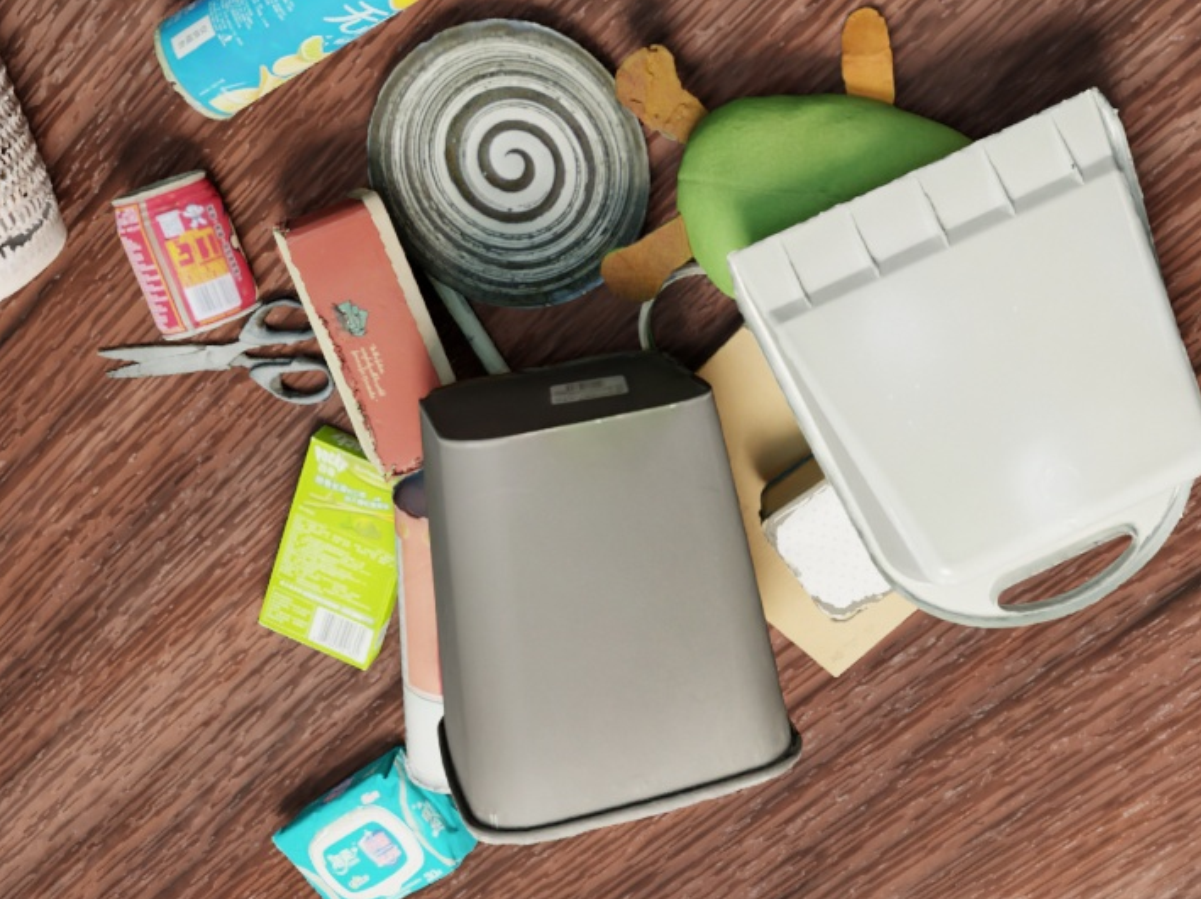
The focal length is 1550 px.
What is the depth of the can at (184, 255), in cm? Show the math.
Edges: (157, 182), (217, 328)
Physical size across the line of sight ≈ 10.1 cm
Size in pixels = sqrt((217 - 157)^2 + (328 - 182)^2) = 158 px
Depth = focal length * physical size / size in pixels = 1550 * 10.1 / 158 = 99.1 cm
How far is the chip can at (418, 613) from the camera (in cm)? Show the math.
Edges: (408, 474), (430, 792)
Physical size across the line of sight ≈ 21.0 cm
Size in pixels = sqrt((430 - 408)^2 + (792 - 474)^2) = 319 px
Depth = focal length * physical size / size in pixels = 1550 * 21.0 / 319 = 102.0 cm
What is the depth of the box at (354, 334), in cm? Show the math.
Edges: (317, 211), (421, 465)
Physical size across the line of sight ≈ 16.9 cm
Size in pixels = sqrt((421 - 317)^2 + (465 - 211)^2) = 274 px
Depth = focal length * physical size / size in pixels = 1550 * 16.9 / 274 = 95.6 cm
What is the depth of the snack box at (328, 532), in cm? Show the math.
Edges: (353, 436), (294, 640)
Physical size across the line of sight ≈ 14.5 cm
Size in pixels = sqrt((353 - 294)^2 + (640 - 436)^2) = 212 px
Depth = focal length * physical size / size in pixels = 1550 * 14.5 / 212 = 106.0 cm
